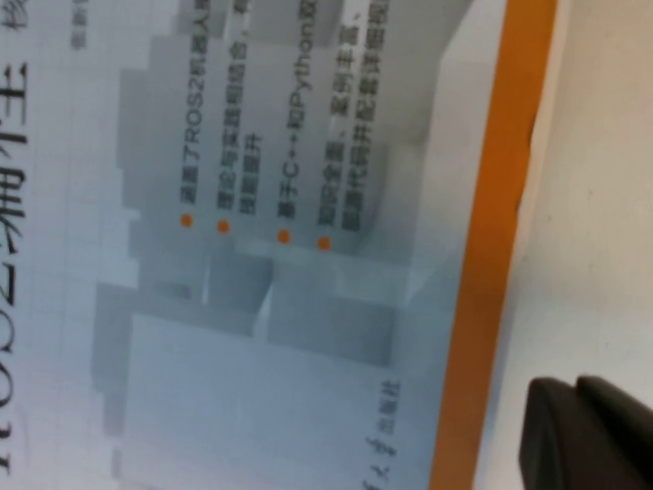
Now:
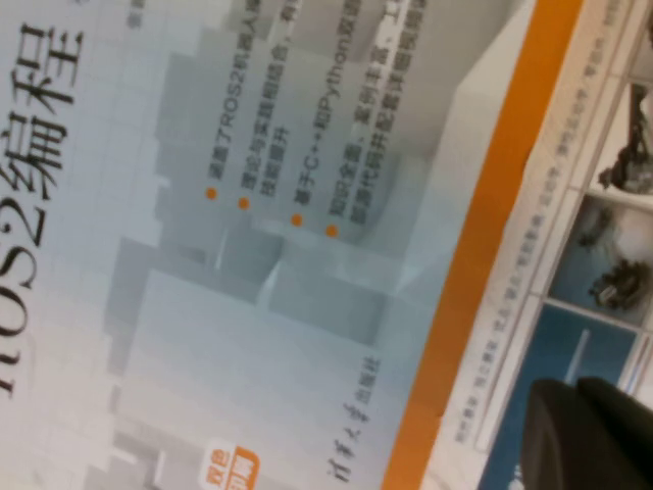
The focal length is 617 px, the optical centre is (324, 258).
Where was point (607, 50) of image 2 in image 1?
out of view
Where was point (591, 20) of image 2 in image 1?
out of view
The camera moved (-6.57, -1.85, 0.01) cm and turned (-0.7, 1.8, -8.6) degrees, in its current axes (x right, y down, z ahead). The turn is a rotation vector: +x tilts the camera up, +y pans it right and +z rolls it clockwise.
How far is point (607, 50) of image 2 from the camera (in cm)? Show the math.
Match in image 1: out of view, so can't triangulate
Depth by eye: about 13.4 cm
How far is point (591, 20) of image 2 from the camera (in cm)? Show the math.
Match in image 1: out of view, so can't triangulate
Depth by eye: about 13.3 cm
